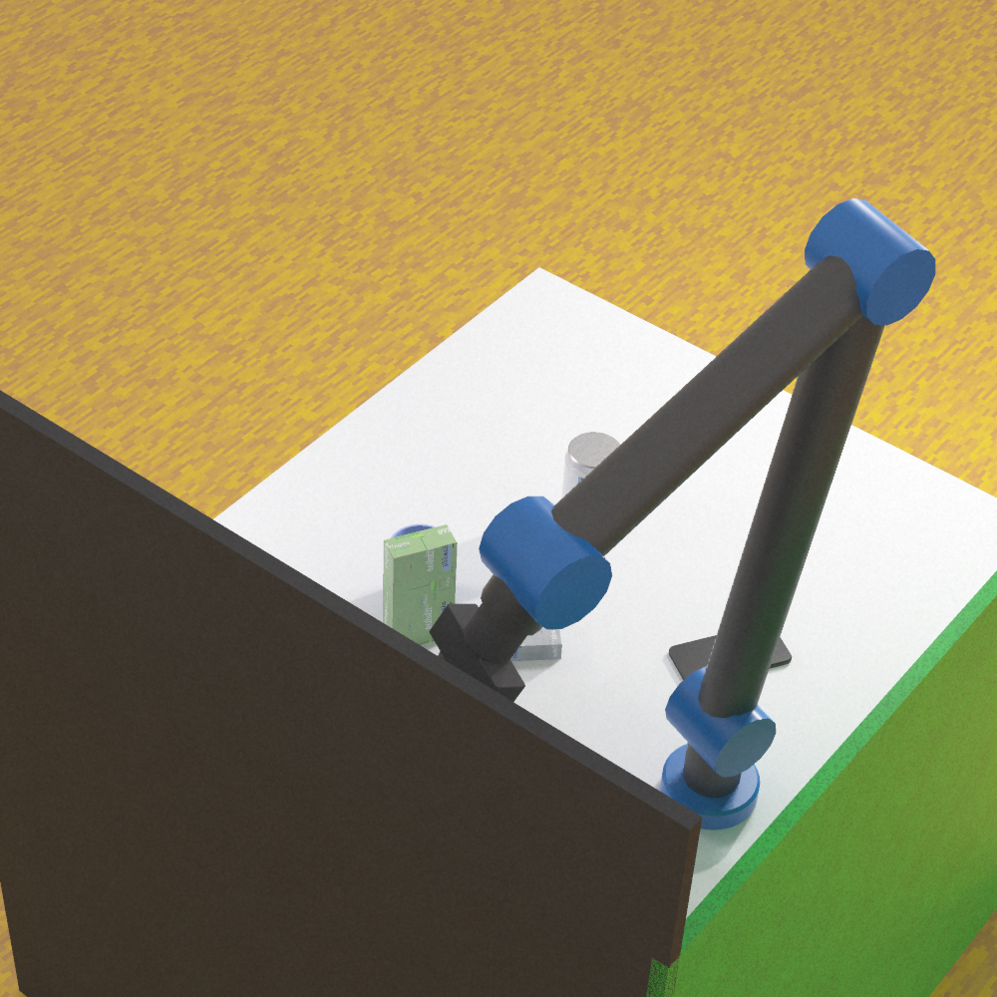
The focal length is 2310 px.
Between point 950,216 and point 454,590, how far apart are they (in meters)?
2.265

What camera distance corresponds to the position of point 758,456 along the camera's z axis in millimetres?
3361

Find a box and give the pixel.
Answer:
[418,580]

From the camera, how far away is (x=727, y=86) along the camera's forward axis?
206.02 inches

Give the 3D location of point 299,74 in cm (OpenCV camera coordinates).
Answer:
(-44.8, -95.6, 519.6)

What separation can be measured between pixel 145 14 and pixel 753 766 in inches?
121.32

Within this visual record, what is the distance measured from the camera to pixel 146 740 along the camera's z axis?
2.706 metres

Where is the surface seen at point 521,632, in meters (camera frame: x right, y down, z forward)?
(0.024, 0.135, 2.315)

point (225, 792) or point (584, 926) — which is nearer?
point (584, 926)

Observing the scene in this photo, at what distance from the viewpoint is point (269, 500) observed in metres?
3.249

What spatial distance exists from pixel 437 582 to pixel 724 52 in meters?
2.677

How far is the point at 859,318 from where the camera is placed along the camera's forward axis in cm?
239.7

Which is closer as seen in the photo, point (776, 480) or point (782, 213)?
point (776, 480)

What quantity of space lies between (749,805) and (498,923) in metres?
0.530

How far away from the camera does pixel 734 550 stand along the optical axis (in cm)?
321.5

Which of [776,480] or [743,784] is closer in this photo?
[776,480]

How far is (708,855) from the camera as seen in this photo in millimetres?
2825

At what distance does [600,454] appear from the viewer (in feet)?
10.367
